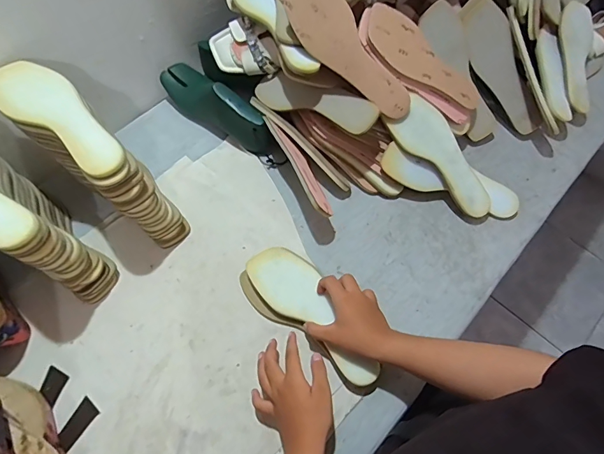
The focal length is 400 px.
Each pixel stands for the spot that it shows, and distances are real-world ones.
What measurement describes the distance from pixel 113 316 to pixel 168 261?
0.110m

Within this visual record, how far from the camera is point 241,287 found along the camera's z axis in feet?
2.010

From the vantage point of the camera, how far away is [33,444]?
45.6 centimetres

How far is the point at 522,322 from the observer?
128.7cm

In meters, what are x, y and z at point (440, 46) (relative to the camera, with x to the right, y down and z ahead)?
(0.239, -0.310, 0.665)

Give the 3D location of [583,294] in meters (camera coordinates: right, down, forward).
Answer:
(0.994, 0.236, 1.307)

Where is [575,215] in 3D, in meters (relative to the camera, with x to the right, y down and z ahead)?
(1.037, -0.046, 1.411)

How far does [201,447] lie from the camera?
523mm

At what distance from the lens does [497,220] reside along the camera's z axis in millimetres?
637

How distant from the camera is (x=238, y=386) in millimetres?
553

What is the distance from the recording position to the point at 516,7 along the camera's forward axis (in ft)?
2.164

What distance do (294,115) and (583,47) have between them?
1.889ft

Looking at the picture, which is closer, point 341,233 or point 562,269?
point 341,233

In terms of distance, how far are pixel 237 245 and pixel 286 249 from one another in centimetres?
8.5

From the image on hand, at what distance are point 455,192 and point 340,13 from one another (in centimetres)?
32.5

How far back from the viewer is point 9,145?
2.153ft

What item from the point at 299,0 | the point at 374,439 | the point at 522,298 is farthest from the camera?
the point at 522,298

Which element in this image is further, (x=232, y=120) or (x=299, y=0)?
(x=232, y=120)

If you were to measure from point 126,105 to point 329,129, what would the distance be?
1.226 ft

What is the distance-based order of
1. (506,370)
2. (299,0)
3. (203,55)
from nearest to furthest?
1. (506,370)
2. (299,0)
3. (203,55)

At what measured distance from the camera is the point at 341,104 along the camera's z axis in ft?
2.016

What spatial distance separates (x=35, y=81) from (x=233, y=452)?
54.6cm

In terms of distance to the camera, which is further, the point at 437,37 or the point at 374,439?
the point at 437,37
